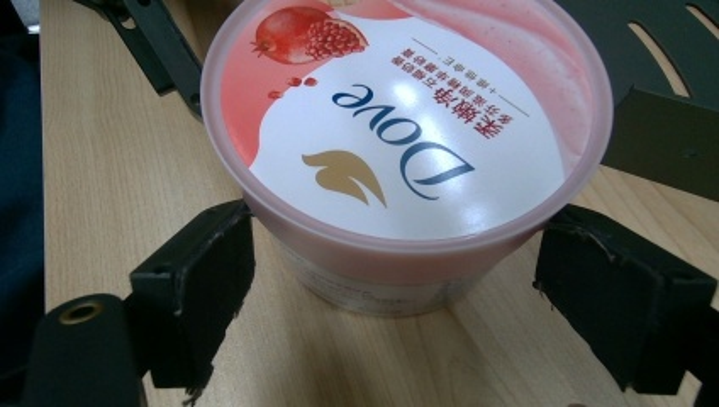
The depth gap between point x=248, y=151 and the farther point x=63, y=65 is one hundred seventeen millimetres.
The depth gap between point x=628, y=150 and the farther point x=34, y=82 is sixty-six millimetres.
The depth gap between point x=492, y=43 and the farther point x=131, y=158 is eighty-two millimetres.
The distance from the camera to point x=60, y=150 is one hundred sixty-two millimetres.
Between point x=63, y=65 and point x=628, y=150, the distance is two hundred sixty-four millimetres.
